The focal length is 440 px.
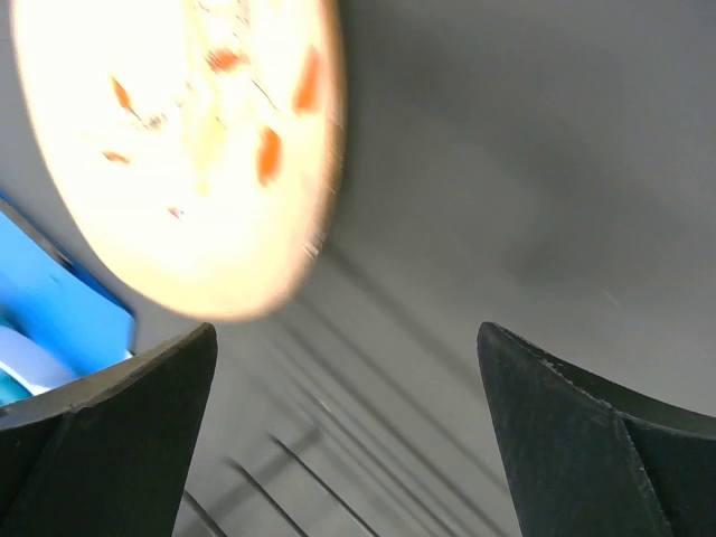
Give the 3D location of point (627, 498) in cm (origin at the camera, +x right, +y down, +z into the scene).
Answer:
(4.3, 3.6, 7.0)

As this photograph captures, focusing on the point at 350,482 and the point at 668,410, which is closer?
the point at 668,410

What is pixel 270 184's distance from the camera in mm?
190

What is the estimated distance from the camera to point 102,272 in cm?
30.2

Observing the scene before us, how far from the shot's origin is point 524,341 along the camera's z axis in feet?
0.407

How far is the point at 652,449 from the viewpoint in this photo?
64 millimetres

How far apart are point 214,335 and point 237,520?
23.5 centimetres

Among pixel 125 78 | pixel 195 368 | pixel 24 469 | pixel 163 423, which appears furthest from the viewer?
pixel 125 78

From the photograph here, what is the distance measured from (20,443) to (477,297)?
0.145 meters

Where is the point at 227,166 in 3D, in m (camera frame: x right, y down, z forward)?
(-0.061, -0.049, 0.204)

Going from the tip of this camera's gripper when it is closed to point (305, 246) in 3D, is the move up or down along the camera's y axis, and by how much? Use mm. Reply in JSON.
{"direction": "up", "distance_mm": 30}

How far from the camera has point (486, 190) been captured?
0.156m

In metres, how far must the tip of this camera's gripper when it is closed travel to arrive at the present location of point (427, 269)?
0.048

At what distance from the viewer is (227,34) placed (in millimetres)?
181

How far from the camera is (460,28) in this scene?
0.473 feet

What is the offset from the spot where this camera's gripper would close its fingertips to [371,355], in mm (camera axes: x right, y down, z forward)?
(10, 19, 57)

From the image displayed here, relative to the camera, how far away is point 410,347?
19.4cm

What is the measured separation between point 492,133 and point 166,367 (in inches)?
4.91

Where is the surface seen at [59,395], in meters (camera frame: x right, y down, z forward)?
(-0.059, 0.024, 0.085)

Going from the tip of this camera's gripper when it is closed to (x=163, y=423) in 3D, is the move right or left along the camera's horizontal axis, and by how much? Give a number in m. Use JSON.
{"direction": "left", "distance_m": 0.044}

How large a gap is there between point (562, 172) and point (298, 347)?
14.9cm

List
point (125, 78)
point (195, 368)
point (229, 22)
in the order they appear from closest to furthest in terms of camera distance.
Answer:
1. point (195, 368)
2. point (229, 22)
3. point (125, 78)

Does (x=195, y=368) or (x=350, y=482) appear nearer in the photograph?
(x=195, y=368)

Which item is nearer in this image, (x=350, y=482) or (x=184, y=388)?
(x=184, y=388)

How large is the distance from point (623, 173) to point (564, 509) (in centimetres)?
9.9

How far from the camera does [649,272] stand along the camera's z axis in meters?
0.139

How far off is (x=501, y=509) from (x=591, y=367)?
8.5 cm
